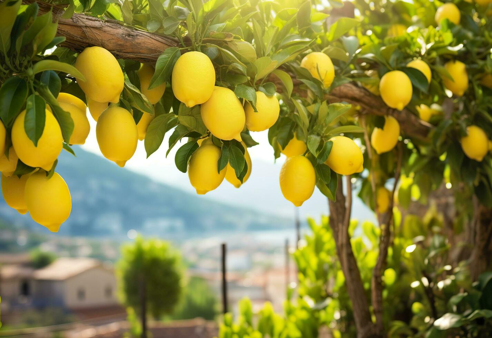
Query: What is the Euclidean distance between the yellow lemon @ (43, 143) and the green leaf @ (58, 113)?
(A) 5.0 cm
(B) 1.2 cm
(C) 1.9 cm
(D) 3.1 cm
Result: A
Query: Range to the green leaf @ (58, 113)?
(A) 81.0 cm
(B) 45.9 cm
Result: A
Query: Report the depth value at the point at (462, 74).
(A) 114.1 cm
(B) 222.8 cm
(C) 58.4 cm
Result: A
